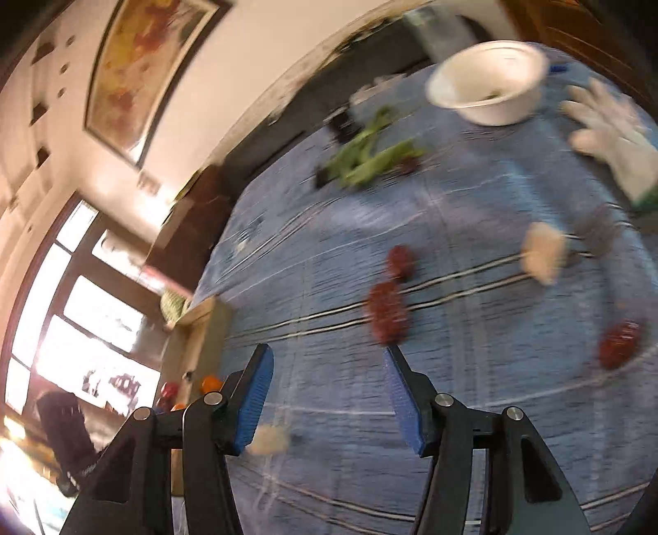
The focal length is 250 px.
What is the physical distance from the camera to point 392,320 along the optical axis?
0.524ft

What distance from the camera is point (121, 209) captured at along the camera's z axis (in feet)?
8.008

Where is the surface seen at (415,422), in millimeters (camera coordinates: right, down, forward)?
(29, 44, 68)

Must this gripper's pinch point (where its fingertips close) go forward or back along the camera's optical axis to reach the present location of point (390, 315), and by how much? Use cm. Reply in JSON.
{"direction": "forward", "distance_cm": 3.2}

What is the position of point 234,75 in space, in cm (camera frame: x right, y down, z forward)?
(-56.7, -131.1, 110.4)

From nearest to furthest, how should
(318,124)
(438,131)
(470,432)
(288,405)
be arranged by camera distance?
(470,432), (288,405), (438,131), (318,124)

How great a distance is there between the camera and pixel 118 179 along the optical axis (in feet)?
6.479

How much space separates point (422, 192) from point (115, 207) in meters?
3.772

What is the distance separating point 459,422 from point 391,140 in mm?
350

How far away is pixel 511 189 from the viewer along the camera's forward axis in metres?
0.145

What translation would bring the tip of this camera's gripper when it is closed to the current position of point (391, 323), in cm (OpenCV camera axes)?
(4.2, -1.1, 3.0)

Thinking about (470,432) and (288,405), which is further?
(288,405)

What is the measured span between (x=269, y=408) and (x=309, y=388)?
2.15 inches

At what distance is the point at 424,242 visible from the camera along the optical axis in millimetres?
191

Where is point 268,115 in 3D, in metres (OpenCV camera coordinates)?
(-0.348, -1.032, 1.276)

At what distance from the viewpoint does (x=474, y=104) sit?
0.156 m

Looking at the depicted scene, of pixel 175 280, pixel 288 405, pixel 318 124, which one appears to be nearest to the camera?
pixel 288 405

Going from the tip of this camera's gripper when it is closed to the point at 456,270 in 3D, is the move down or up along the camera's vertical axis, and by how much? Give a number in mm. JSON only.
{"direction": "up", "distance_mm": 46}

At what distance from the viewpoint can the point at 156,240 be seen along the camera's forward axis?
1374 mm

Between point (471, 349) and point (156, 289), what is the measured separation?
372.1cm

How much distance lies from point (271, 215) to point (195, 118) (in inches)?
66.13

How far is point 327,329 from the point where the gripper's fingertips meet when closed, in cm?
9.0

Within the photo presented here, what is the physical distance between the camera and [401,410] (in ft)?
0.274

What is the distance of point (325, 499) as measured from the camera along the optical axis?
13.1 centimetres

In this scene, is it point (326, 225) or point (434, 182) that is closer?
point (434, 182)

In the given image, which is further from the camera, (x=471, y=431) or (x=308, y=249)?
(x=308, y=249)

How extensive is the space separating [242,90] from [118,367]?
142.56 inches
